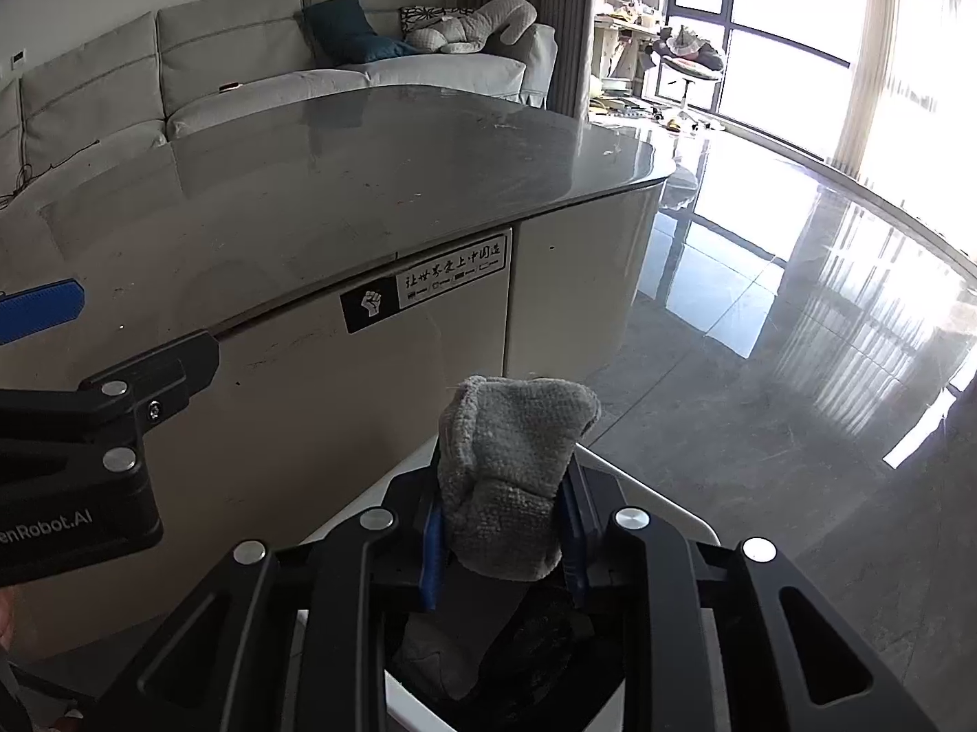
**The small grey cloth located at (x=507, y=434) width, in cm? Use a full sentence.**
Measured across, the small grey cloth located at (x=507, y=434) comes to 2.9 cm.

